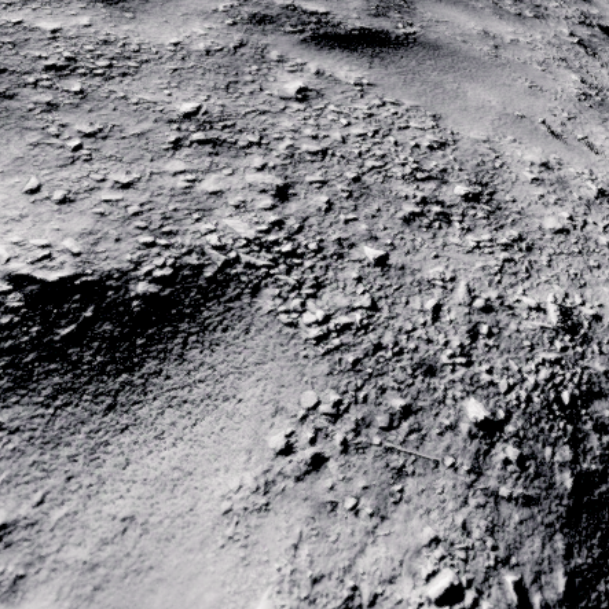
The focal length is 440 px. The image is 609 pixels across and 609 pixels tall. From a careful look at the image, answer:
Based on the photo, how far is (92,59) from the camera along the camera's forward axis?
61.9 inches

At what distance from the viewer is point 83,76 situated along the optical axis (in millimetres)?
1489

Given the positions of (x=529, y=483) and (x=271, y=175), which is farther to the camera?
(x=271, y=175)

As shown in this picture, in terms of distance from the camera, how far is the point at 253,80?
1.84 metres

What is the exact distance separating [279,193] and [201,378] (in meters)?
0.72

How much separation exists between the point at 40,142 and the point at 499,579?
5.10 feet

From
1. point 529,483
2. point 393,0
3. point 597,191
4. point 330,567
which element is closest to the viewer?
point 330,567

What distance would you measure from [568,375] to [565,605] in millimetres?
564

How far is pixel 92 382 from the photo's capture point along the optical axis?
2.81 ft

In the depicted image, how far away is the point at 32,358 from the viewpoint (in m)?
0.85

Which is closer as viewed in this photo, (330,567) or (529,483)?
(330,567)

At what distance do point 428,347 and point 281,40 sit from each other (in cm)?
183

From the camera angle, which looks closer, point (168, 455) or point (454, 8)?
point (168, 455)

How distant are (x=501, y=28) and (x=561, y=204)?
2.46 m

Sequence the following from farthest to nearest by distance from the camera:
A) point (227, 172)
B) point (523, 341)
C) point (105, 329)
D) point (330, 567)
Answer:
1. point (227, 172)
2. point (523, 341)
3. point (105, 329)
4. point (330, 567)

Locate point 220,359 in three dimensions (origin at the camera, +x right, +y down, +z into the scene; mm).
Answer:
(-190, 119, 976)

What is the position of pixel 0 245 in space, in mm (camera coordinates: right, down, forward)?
(-727, -141, 976)

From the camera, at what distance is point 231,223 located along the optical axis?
1253 mm

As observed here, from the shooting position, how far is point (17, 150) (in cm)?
118

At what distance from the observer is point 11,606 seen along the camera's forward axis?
0.63 m

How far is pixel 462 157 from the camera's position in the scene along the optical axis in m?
1.92

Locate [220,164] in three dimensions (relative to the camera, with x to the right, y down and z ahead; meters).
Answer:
(-0.28, -0.47, 1.41)

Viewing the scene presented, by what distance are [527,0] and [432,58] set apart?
282 centimetres
